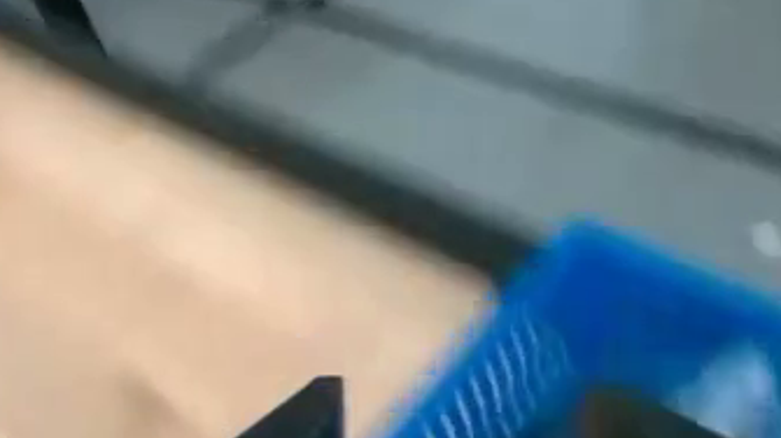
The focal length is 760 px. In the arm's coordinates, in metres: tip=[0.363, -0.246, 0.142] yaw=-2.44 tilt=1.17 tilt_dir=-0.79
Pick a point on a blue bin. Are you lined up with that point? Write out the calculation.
Blue bin: at (621, 318)
Where the gripper would land if it went straight down: below the image
Offset right in the image ≈ 0.047 m
Offset up in the image ≈ 0.090 m
Image right, in the arm's axes = (cos(yaw), sin(yaw)) = (cos(-2.44), sin(-2.44)) = (-0.764, -0.645)
Image up, in the arm's axes = (-sin(yaw), cos(yaw)) = (0.645, -0.764)
Move = offset right × image right + offset up × image up = 0.047 × (-0.764, -0.645) + 0.090 × (0.645, -0.764) = (0.022, -0.099) m
Target = tip + move = (0.363, -0.246) + (0.022, -0.099) = (0.385, -0.345) m
Distance to move = √(0.022² + (-0.099)²) = 0.101 m
Lined up (within 0.02 m)? 0.101 ≥ 0.02, so no
